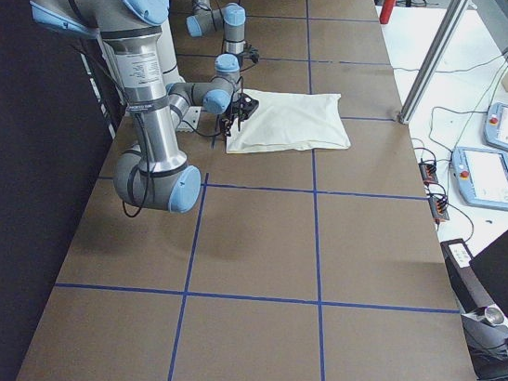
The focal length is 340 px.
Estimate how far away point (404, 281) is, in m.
1.046
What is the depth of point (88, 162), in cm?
127.8
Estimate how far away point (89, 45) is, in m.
1.218
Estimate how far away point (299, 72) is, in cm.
164.0
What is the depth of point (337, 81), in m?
1.618
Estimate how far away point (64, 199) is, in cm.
113.1
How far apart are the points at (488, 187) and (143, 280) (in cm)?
132.5
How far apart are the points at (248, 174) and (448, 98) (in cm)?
114.9
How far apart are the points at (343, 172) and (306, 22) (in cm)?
107.3
